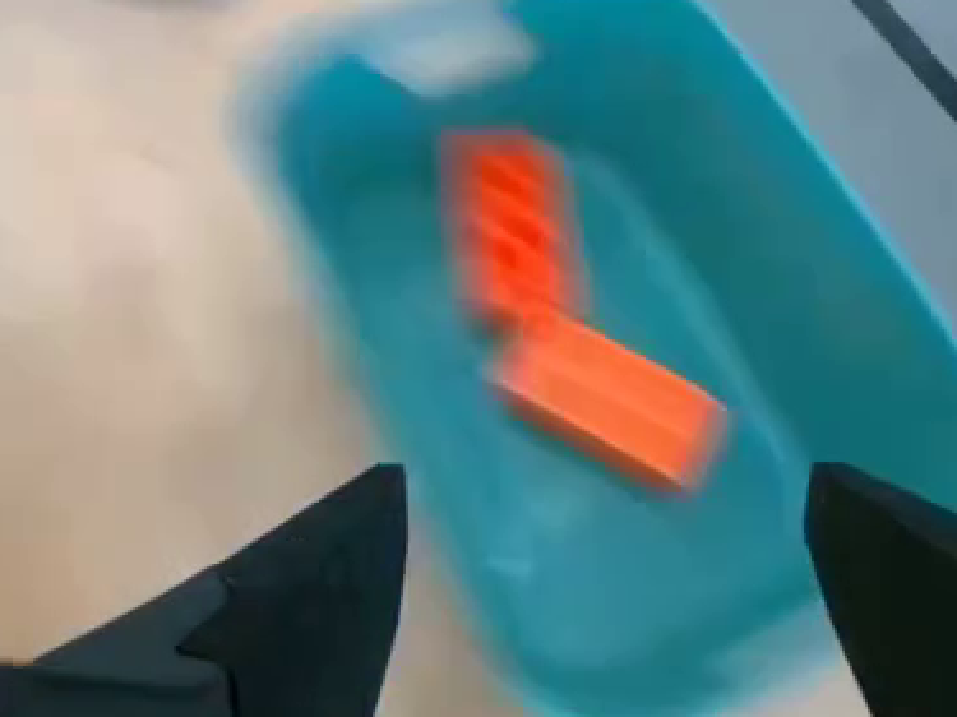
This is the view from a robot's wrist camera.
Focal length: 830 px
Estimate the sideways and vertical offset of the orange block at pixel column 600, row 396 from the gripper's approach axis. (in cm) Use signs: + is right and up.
[1.2, -4.7]
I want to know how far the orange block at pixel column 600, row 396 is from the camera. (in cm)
25.7
